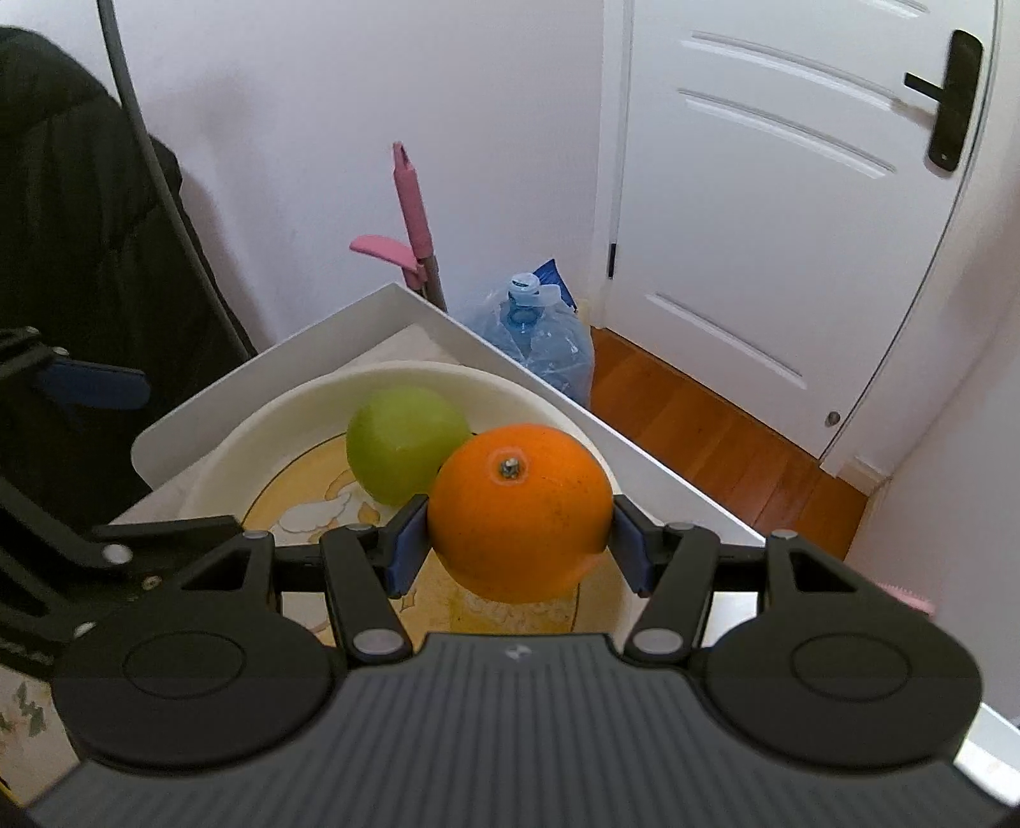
If the green apple stays put, does the orange at column 522, row 501 need a nudge closer to the camera or farther from the camera to meet it?
a: farther
b: closer
Answer:
a: farther
Is the orange at column 522, row 501 too wide to go between the gripper's fingers at their full opening of 10 cm?
a: Yes
b: No
Answer:
b: No
